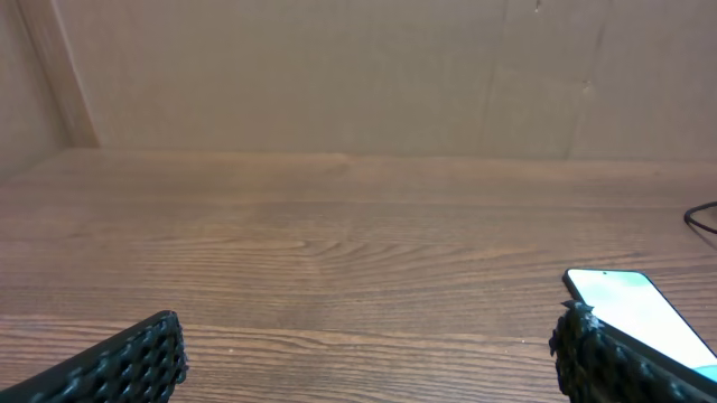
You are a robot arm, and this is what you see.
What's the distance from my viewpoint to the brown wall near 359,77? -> The depth is 0.551m.
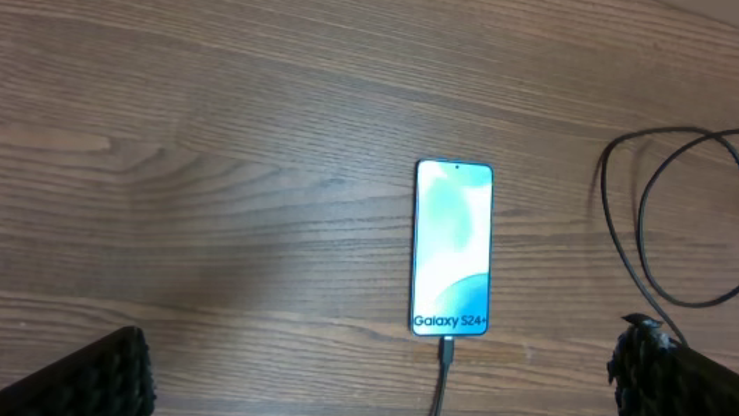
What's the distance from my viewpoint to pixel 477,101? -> The depth is 0.433m.
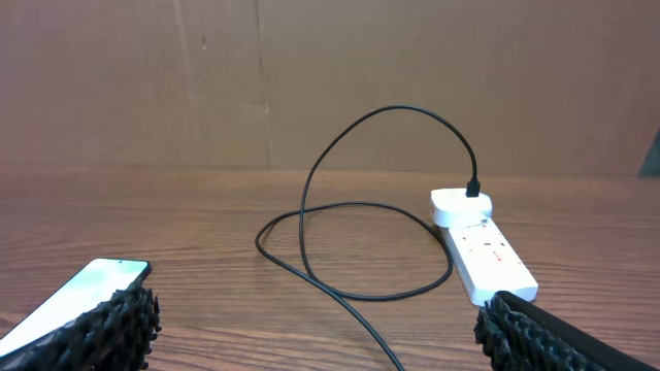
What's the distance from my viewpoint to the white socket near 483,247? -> The depth is 0.364m.
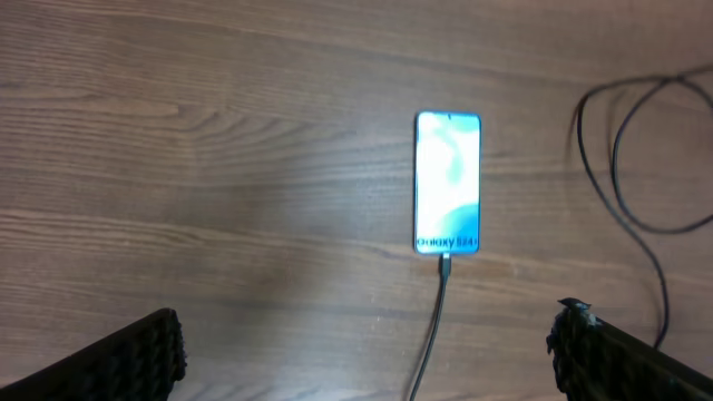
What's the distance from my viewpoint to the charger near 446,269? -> The depth is 0.406m.
